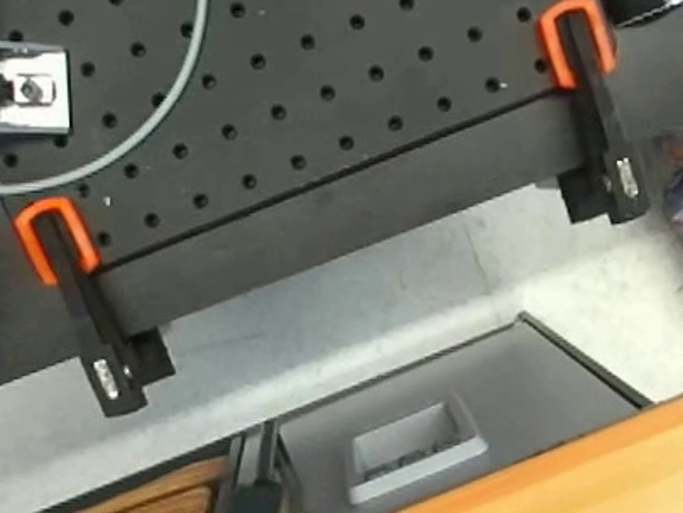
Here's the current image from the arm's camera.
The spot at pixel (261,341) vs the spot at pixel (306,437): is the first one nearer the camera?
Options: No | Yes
No
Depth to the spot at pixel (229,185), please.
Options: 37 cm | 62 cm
62 cm
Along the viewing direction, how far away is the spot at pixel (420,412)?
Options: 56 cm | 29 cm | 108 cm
108 cm
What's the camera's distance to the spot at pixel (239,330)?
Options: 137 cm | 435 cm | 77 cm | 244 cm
137 cm
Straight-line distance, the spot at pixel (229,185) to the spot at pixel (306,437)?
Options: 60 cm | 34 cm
60 cm
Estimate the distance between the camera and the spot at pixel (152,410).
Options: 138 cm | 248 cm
138 cm
